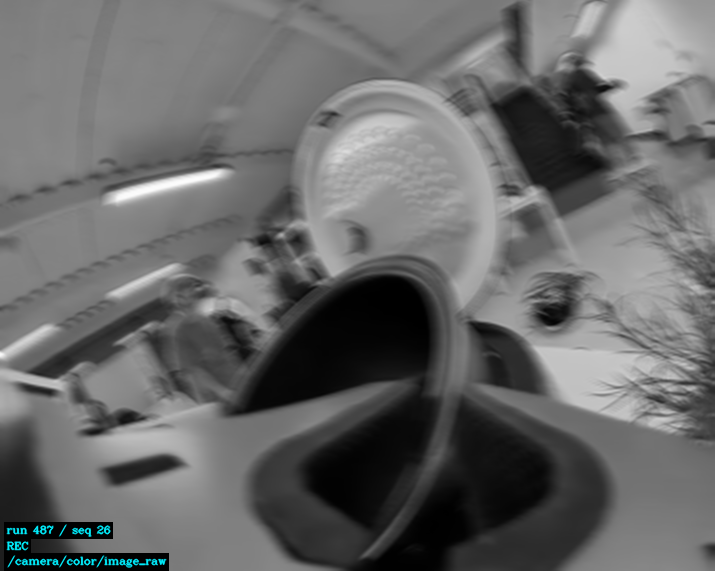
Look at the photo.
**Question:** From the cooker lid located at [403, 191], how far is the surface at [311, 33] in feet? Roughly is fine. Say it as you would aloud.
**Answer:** Seven feet.

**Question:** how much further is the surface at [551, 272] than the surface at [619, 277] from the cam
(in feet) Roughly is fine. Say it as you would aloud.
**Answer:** Two feet.

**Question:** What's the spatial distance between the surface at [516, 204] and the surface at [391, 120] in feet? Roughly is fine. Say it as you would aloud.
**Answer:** Eight feet.

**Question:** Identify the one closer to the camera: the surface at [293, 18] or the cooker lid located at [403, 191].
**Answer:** The cooker lid located at [403, 191].

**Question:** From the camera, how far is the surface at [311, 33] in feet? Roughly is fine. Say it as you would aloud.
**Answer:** Five feet.

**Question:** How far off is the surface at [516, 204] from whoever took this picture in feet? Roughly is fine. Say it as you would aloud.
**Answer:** Seven feet.

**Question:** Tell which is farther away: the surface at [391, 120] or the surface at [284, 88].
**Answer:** The surface at [284, 88].

